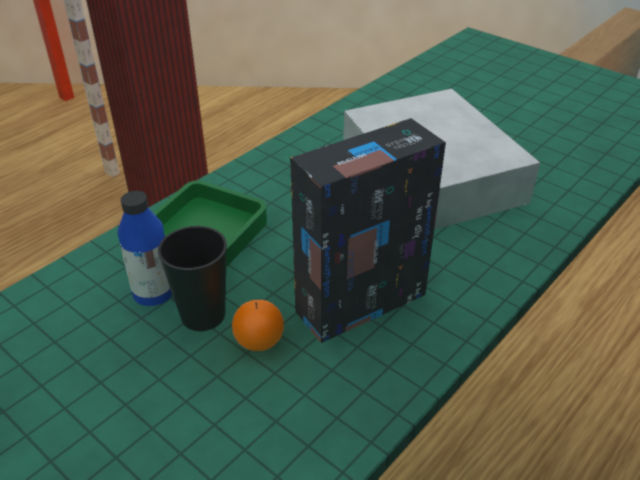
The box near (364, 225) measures 0.171 m across.
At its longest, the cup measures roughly 0.126 m.
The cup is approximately 0.066 m in width.
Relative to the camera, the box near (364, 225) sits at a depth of 0.745 m.
